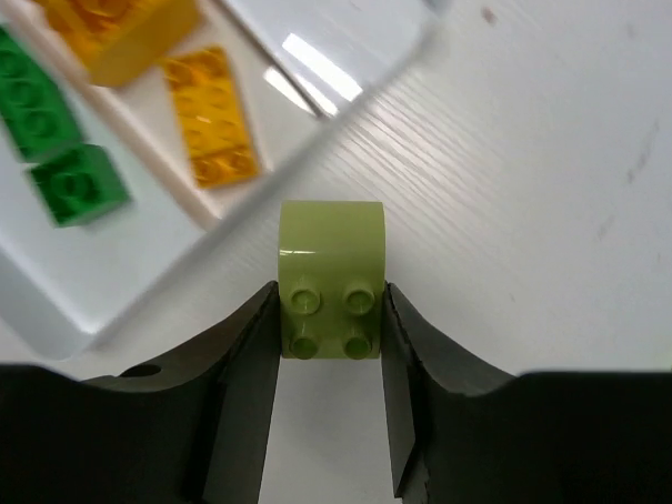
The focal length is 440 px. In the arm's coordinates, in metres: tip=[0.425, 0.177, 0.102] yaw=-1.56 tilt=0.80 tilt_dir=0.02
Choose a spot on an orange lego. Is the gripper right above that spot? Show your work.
Orange lego: at (201, 87)
Going straight down, the gripper lands at: (332, 292)
Gap right in the picture ≈ -0.066 m
Gap up in the picture ≈ 0.086 m
Picture right, in the arm's axes = (cos(yaw), sin(yaw)) = (cos(-1.56), sin(-1.56)) = (0.011, -1.000)
Picture up, in the arm's axes = (-sin(yaw), cos(yaw)) = (1.000, 0.011)
Move = gap right × picture right + gap up × picture up = -0.066 × (0.011, -1.000) + 0.086 × (1.000, 0.011) = (0.085, 0.067) m
Goal = tip + move = (0.425, 0.177) + (0.085, 0.067) = (0.510, 0.244) m
Length of the move = √(0.085² + 0.067²) = 0.108 m
Lined up (within 0.02 m)? 0.108 ≥ 0.02, so no
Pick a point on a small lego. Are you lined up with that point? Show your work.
Small lego: at (332, 242)
Going straight down, the gripper lands at: (332, 292)
Gap right in the picture ≈ 0.000 m
Gap up in the picture ≈ 0.019 m
Picture right, in the arm's axes = (cos(yaw), sin(yaw)) = (cos(-1.56), sin(-1.56)) = (0.011, -1.000)
Picture up, in the arm's axes = (-sin(yaw), cos(yaw)) = (1.000, 0.011)
Move = gap right × picture right + gap up × picture up = 0.000 × (0.011, -1.000) + 0.019 × (1.000, 0.011) = (0.019, 0.000) m
Goal = tip + move = (0.425, 0.177) + (0.019, 0.000) = (0.444, 0.177) m
Length of the move = √(0.019² + 0.000²) = 0.019 m
Lined up (within 0.02 m)? 0.019 < 0.02, so yes
